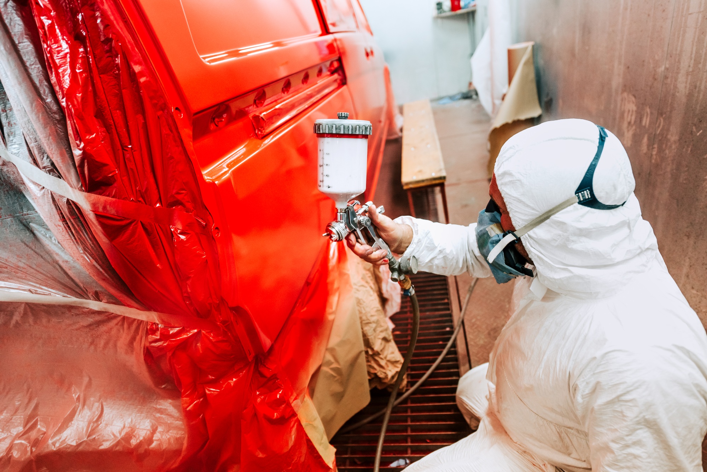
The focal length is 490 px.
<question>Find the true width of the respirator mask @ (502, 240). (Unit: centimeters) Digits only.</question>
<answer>16.7</answer>
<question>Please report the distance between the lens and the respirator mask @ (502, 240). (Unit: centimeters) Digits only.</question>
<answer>90.8</answer>
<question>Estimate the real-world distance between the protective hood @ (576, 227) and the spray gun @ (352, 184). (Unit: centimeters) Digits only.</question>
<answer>37.6</answer>
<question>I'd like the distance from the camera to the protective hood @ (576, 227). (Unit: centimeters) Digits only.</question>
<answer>78.0</answer>
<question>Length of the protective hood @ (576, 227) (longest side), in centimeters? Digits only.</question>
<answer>29.8</answer>
